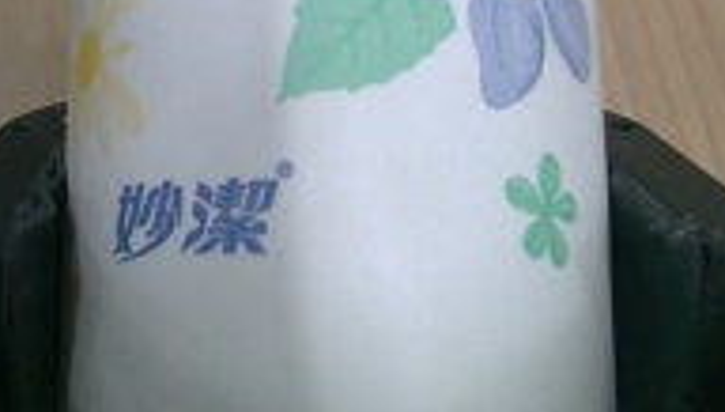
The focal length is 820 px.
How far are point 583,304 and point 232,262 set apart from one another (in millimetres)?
31

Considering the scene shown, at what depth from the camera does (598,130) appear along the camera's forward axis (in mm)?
78

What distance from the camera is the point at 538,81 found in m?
0.070

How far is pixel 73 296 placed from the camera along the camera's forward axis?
2.85 inches

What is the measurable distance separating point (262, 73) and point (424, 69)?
13 mm

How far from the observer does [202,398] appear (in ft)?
0.215

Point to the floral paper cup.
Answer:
(341,130)

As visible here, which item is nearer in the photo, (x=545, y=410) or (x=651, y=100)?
(x=545, y=410)

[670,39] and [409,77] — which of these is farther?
[670,39]

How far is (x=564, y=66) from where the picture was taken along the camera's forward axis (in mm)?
73

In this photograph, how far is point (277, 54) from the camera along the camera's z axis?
2.52 inches

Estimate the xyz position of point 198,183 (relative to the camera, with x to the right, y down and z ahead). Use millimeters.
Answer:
(-13, -2, 65)

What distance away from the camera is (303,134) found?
0.064 m

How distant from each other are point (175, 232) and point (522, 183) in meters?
0.029

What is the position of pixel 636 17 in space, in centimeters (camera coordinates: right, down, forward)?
(6.4, -4.5, 20.1)

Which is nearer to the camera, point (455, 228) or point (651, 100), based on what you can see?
point (455, 228)

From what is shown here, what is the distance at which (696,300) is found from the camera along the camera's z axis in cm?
7.4
